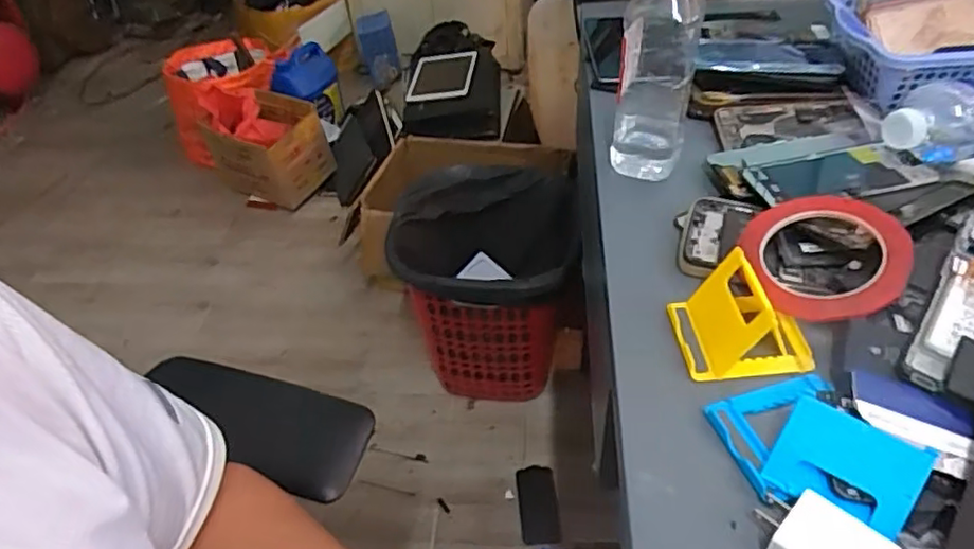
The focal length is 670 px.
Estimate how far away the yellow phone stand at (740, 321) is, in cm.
45.1
